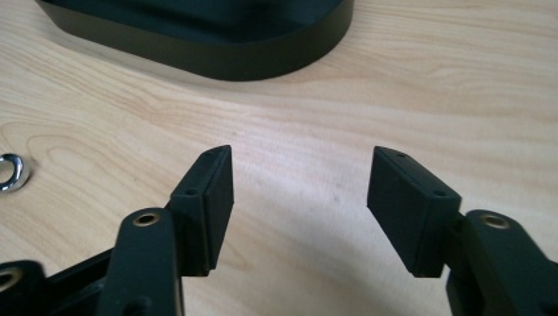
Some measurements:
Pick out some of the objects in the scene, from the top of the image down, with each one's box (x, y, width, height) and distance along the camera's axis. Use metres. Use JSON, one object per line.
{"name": "black tray", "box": [36, 0, 317, 80], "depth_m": 0.217}
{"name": "silver metal ring", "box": [0, 154, 30, 38], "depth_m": 0.166}

